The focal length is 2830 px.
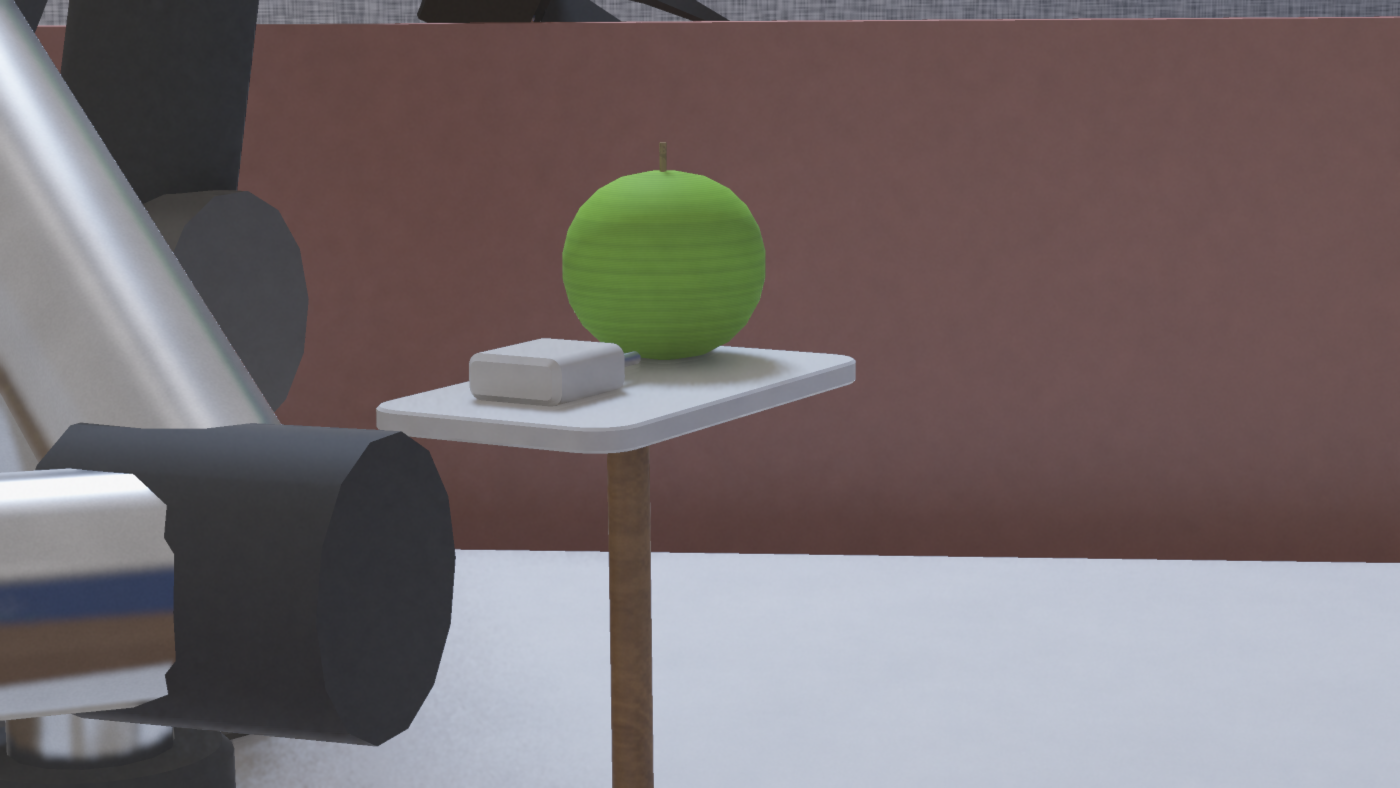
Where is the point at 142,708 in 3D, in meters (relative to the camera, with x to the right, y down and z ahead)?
(-0.137, 0.077, 0.695)

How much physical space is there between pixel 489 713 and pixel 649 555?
0.253m

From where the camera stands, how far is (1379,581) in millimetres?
1410

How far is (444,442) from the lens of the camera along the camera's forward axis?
5.223 feet

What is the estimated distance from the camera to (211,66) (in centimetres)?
114.8

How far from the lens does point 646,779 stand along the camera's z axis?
0.967 m

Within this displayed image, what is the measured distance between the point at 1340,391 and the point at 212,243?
0.678 metres

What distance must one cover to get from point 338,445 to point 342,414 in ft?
3.020

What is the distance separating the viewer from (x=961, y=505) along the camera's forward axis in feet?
5.134

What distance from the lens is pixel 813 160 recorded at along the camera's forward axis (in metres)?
1.544

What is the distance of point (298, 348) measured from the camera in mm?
1183

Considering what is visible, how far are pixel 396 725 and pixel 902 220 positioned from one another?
0.879m

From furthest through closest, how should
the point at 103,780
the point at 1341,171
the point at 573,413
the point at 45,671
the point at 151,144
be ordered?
1. the point at 1341,171
2. the point at 151,144
3. the point at 103,780
4. the point at 573,413
5. the point at 45,671

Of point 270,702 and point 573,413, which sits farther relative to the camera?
point 573,413

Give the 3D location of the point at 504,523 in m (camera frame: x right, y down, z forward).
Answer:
(-0.110, 0.073, 1.596)

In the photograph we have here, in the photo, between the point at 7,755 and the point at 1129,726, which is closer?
the point at 7,755

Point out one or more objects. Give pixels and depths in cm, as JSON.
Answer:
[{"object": "charger", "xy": [548, 371], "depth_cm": 89.5}]

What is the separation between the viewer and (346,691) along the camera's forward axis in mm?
676
